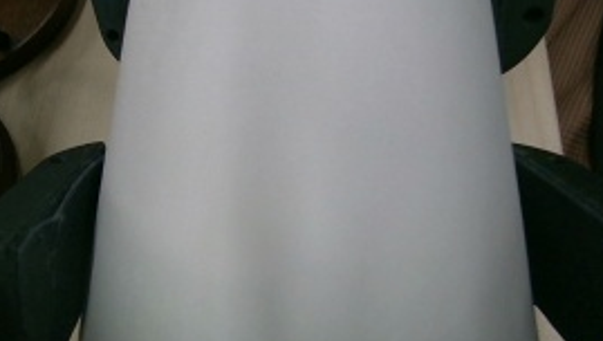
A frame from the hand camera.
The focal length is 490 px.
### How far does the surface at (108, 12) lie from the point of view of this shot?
Approximately 9.4 centimetres.

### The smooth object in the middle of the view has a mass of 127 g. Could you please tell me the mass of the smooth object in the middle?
127 g

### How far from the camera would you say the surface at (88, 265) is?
Approximately 7.2 centimetres.

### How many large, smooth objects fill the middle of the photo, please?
There is one.

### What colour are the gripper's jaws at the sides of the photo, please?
very dark green, almost black

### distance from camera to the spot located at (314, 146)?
Approximately 5.7 centimetres.

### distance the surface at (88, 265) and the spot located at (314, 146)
Approximately 4.1 centimetres.

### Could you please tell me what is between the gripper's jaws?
a smooth, pale, plain-surfaced object

